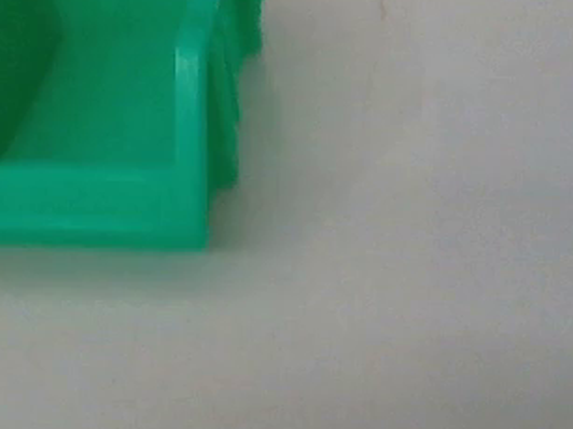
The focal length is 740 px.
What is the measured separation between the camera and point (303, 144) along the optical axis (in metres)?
0.311

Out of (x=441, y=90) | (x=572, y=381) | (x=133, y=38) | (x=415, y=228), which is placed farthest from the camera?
(x=133, y=38)

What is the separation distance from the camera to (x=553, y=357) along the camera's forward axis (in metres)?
0.231

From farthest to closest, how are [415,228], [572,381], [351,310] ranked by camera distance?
[415,228] → [351,310] → [572,381]

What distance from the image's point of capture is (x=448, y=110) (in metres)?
0.316

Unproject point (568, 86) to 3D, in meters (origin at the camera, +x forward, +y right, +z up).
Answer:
(0.318, 0.121, 0.055)

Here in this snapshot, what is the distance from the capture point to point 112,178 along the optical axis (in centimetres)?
24.4

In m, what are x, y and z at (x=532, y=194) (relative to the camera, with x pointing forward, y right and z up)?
(0.278, 0.092, 0.007)

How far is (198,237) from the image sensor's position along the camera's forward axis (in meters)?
0.242

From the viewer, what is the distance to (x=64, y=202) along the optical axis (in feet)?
0.807

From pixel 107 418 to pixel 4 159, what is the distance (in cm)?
14.1

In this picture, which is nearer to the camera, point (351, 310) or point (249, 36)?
point (351, 310)

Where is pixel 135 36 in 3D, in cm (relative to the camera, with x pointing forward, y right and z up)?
(37.6, -7.8, 9.2)

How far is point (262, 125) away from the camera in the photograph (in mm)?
323

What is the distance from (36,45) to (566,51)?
9.81 inches

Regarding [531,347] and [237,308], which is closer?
[531,347]

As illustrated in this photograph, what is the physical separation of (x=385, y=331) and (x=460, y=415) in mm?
37

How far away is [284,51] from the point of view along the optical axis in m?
0.360

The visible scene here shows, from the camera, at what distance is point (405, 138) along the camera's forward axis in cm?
30.7

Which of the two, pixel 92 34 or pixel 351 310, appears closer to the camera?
pixel 351 310

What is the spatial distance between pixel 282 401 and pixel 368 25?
0.211m

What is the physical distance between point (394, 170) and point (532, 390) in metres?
0.105

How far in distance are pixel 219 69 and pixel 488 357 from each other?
0.128 m
